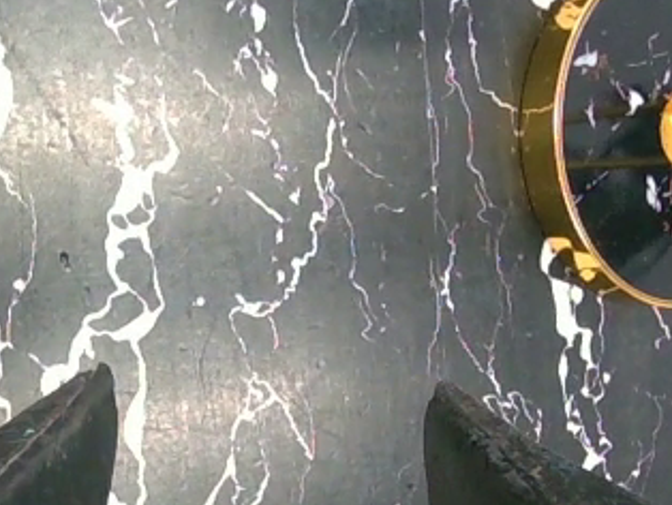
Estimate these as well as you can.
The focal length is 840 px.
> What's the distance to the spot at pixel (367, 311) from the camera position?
Measured from the camera, the spot at pixel (367, 311) is 32.1 centimeters away.
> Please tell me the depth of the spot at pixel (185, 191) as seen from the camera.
Relative to the camera, the spot at pixel (185, 191) sits at a depth of 28.4 centimeters.
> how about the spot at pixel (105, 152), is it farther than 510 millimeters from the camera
no
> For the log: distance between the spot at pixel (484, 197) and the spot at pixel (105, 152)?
The real-world distance between the spot at pixel (484, 197) and the spot at pixel (105, 152) is approximately 15.6 centimeters.
